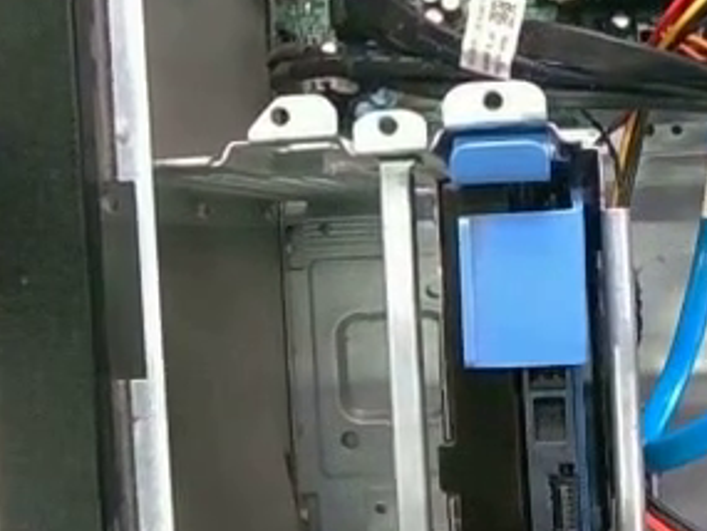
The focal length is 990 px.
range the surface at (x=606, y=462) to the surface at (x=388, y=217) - 2.3 in
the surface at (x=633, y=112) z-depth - 9.6 in
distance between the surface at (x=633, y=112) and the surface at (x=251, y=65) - 4.3 in
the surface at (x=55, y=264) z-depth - 6.4 in
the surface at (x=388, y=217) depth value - 6.7 in
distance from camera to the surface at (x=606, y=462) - 6.8 in
